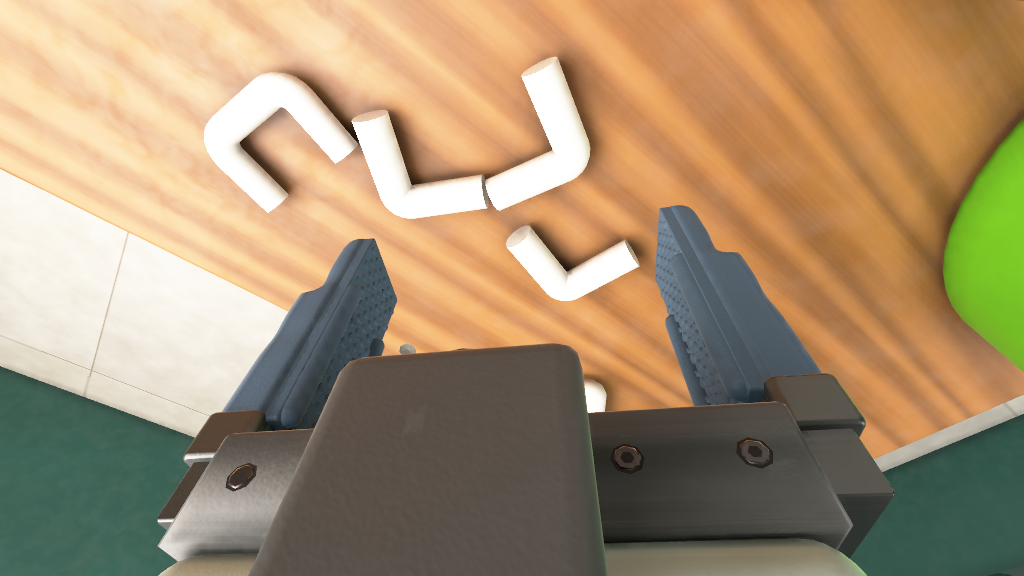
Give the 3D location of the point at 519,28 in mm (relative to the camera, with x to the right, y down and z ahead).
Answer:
(6, -196, 340)

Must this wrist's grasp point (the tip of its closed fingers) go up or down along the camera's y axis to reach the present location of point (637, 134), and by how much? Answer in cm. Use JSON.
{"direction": "up", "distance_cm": 12.1}

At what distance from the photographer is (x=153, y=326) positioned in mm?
1543

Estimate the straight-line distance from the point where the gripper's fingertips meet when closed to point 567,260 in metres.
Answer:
0.314

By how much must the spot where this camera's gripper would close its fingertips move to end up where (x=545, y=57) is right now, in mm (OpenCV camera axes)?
(24, -170, 194)

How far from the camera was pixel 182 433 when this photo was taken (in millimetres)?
1918

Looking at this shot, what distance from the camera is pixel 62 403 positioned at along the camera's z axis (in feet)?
5.694

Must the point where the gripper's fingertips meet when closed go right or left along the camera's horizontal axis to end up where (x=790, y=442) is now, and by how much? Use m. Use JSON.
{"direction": "right", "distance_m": 0.038}

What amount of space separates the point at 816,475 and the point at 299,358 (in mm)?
105

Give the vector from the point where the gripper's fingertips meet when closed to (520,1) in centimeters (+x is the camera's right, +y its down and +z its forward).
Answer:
(0.4, -19.9, 17.2)

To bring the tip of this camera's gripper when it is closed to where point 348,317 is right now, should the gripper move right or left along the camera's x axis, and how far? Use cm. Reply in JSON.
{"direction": "left", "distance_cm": 4.7}

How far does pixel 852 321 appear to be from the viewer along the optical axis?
0.504 meters

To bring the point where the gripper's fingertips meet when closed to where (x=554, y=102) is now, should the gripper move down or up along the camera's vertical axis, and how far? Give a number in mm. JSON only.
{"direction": "up", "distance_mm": 131}

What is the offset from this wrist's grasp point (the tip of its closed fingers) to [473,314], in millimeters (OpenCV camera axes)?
(-46, 41, 357)

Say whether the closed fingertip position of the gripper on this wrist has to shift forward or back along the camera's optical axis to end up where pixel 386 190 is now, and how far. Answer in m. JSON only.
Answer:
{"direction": "forward", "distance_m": 0.234}

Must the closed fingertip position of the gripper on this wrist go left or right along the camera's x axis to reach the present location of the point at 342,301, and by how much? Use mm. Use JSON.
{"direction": "left", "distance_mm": 50}

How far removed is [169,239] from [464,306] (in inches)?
12.28

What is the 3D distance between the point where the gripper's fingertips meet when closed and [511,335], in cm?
38.1

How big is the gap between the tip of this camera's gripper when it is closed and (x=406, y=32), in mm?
275

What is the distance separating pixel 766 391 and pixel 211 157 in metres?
0.449
